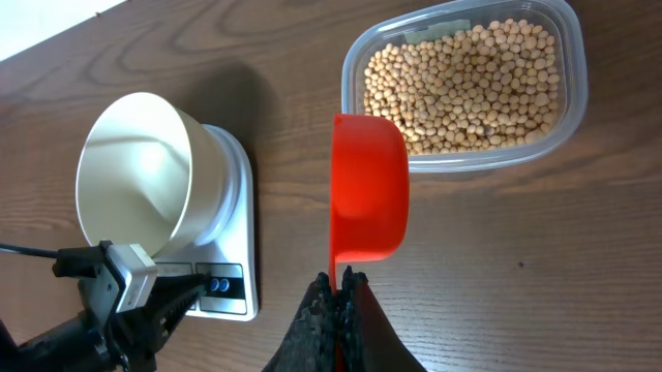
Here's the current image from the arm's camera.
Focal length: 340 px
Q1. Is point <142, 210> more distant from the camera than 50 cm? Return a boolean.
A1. False

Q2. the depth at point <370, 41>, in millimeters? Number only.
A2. 262

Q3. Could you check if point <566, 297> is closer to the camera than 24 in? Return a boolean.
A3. True

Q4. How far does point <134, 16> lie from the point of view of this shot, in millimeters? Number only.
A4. 506

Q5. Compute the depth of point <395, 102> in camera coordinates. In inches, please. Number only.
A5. 10.4

